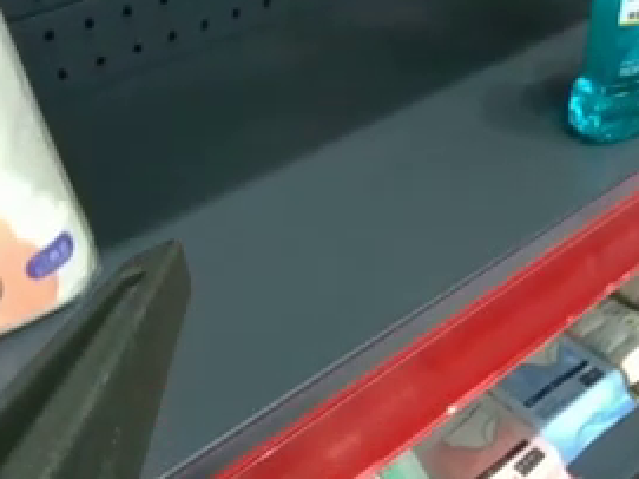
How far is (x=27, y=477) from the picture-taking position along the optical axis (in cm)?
8.3

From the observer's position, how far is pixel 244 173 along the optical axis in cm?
43.9

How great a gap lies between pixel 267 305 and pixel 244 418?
64 mm

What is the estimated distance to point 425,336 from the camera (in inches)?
12.96

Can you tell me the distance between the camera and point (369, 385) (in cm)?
31.7

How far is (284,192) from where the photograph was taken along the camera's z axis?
420mm

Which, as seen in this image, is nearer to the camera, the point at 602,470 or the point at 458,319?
the point at 458,319

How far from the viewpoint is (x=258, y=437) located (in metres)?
0.298

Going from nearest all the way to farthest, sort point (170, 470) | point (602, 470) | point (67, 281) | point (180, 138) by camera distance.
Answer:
point (170, 470)
point (67, 281)
point (180, 138)
point (602, 470)

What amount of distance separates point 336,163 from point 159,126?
0.120 meters

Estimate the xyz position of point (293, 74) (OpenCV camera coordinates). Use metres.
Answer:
(-0.015, -0.108, 0.526)

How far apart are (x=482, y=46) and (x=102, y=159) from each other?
0.259 metres

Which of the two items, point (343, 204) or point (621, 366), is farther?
point (621, 366)

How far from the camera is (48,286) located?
35.6cm

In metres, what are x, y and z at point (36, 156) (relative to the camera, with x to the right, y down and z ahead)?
(-0.112, -0.033, 0.334)

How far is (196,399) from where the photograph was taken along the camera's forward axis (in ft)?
1.027

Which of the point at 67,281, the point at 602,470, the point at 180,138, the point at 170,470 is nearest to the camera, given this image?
the point at 170,470

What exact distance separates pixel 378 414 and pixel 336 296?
5.8 cm

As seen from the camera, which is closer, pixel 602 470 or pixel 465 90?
pixel 465 90

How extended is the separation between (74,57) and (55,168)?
199 millimetres

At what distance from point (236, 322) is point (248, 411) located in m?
0.053

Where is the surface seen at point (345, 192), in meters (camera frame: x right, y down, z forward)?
(0.015, -0.025, 0.413)

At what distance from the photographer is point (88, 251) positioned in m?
0.371
